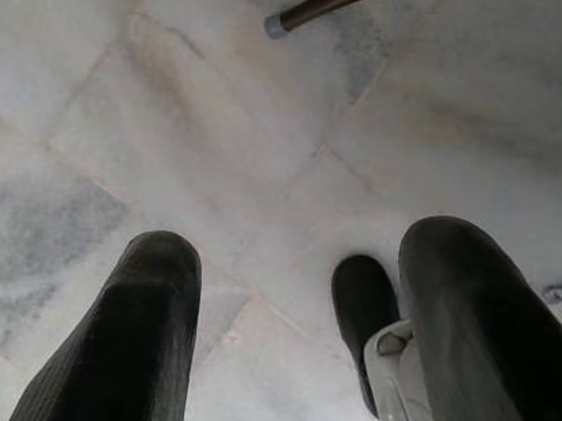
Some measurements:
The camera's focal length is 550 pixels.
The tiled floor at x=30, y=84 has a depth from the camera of 67 centimeters.
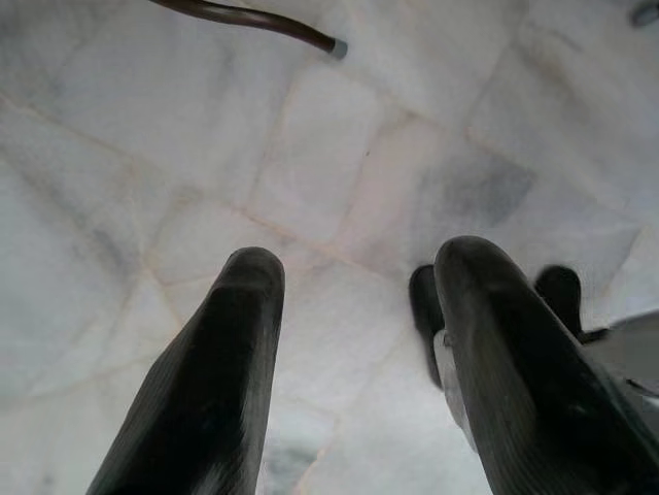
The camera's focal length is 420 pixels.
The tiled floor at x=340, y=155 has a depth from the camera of 65 centimeters.
